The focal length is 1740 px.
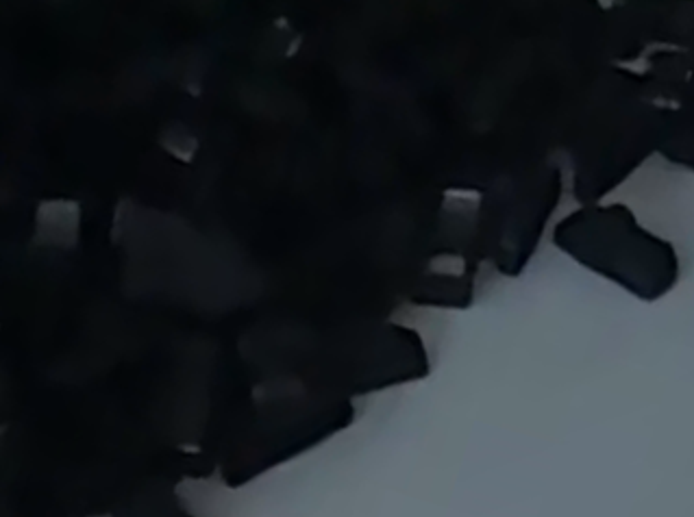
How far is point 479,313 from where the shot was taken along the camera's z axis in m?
0.598

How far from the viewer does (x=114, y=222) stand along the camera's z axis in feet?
1.883

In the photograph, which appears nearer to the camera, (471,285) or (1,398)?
(1,398)

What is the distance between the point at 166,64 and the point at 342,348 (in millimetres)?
122

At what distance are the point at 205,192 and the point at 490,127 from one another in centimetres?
11.9

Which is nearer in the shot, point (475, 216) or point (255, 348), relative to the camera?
point (255, 348)

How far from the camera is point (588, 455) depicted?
0.561m

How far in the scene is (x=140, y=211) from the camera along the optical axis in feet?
1.891

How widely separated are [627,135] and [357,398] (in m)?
0.154

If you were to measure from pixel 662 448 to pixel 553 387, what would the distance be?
0.139ft

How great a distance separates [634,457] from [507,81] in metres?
0.170

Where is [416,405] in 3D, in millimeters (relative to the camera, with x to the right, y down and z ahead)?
(23, 49, 574)

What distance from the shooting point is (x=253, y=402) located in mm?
546

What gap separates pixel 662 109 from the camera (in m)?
0.653

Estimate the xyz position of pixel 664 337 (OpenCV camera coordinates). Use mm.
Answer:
(109, 27, 592)

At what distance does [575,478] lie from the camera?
0.555 metres

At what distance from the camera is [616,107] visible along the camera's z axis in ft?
2.153

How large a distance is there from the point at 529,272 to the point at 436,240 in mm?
35

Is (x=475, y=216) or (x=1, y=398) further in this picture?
(x=475, y=216)

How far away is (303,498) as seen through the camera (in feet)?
1.799

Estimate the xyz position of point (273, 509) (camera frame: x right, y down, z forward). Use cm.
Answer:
(-2.3, 7.9, 54.5)
